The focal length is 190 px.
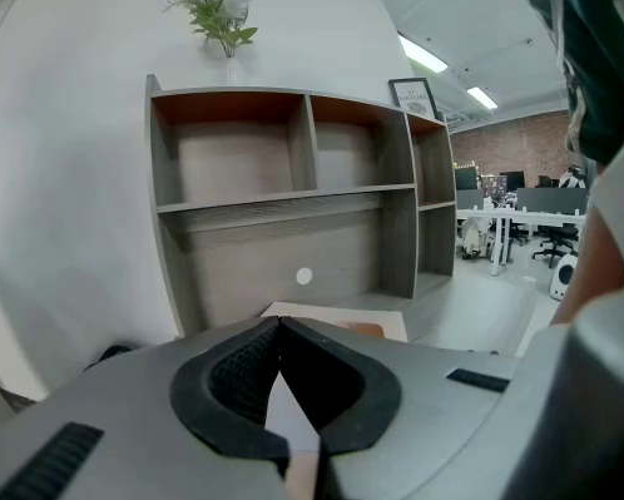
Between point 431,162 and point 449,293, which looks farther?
point 431,162

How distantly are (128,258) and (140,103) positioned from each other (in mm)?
391

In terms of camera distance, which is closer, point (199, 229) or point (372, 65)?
point (199, 229)

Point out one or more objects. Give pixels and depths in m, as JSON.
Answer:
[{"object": "folder", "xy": [346, 322], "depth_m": 0.396}]

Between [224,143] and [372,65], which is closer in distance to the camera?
[224,143]

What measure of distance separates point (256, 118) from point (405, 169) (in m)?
0.446

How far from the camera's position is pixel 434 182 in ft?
2.226

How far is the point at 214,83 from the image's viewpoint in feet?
1.067

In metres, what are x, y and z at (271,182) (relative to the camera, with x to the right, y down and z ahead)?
(-0.101, -0.172, 0.449)

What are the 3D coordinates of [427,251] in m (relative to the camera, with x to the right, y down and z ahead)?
(0.499, 0.014, 0.777)

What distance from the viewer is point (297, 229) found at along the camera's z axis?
19.77 inches

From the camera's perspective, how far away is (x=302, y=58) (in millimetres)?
408

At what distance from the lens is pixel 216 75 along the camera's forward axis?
12.61 inches

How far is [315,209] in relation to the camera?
510mm

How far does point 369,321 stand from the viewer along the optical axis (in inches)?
15.71

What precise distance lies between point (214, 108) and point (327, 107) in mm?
272

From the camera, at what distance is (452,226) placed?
25.99 inches

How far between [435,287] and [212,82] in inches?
37.03
